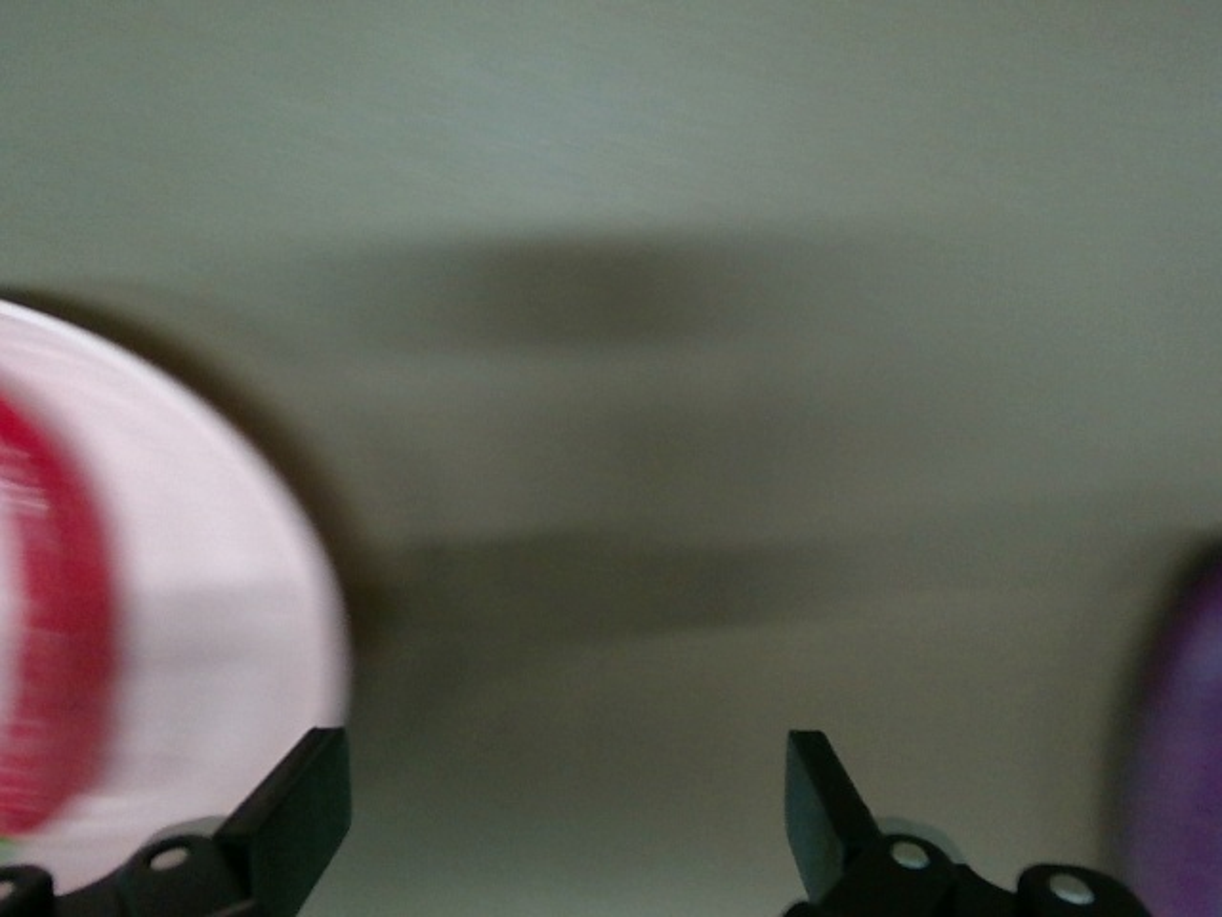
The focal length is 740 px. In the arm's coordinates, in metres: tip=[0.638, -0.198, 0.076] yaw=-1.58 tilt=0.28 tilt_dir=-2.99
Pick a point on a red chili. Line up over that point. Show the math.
Red chili: at (58, 726)
Where the gripper would land: (572, 564)
Offset right in the picture ≈ -0.167 m
Offset up in the picture ≈ -0.042 m
Picture right, in the arm's axes = (cos(yaw), sin(yaw)) = (cos(-1.58), sin(-1.58)) = (-0.009, -1.000)
Picture up, in the arm's axes = (-sin(yaw), cos(yaw)) = (1.000, -0.009)
Move = offset right × picture right + offset up × picture up = -0.167 × (-0.009, -1.000) + (-0.042) × (1.000, -0.009) = (-0.040, 0.167) m
New position = tip + move = (0.638, -0.198) + (-0.040, 0.167) = (0.598, -0.031) m
Length of the move = √((-0.040)² + 0.167²) = 0.172 m
Already lined up (within 0.02 m)? 0.172 ≥ 0.02, so no
